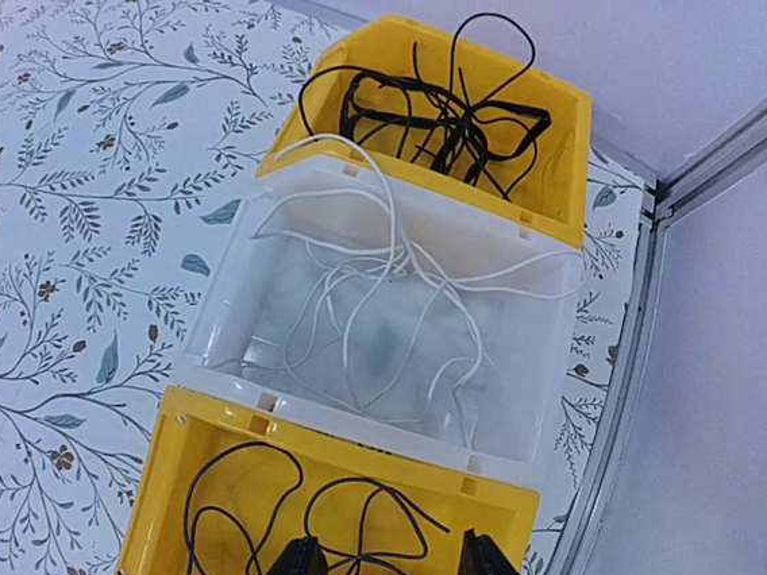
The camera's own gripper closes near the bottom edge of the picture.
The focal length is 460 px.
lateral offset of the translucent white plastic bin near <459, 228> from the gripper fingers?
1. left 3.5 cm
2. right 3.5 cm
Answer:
2.
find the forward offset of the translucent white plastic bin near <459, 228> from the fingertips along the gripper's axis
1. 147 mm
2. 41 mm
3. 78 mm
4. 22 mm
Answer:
1.
